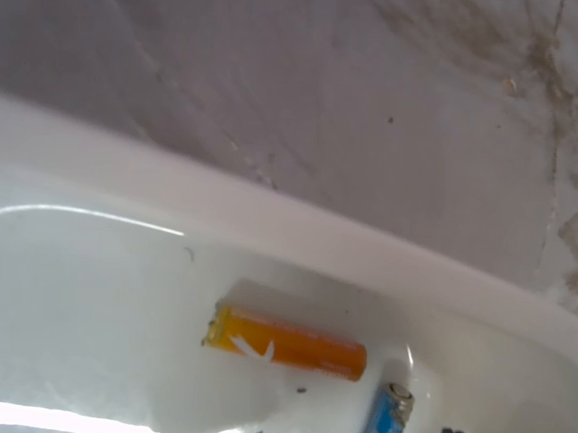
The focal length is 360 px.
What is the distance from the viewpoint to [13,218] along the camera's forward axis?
9.2 cm

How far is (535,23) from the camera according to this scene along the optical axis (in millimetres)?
103

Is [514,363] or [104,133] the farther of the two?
[514,363]

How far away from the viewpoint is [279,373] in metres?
0.103

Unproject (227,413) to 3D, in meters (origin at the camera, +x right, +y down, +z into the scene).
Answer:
(-0.016, 0.052, 0.103)

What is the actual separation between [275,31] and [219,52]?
15 millimetres

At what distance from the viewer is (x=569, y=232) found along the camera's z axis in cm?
11.3

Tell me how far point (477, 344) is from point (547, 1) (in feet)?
0.349

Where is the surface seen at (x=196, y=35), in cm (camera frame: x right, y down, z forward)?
(-2.0, -3.9, 9.4)

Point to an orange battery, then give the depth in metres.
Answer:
[287,348], 0.098 metres

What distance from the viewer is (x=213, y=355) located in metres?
0.100

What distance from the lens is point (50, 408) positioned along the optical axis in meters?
0.098

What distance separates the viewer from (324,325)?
104mm

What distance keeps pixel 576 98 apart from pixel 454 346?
0.292ft

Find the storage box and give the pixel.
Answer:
(243, 202)

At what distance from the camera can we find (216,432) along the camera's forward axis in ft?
0.338

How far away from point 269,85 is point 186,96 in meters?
0.020
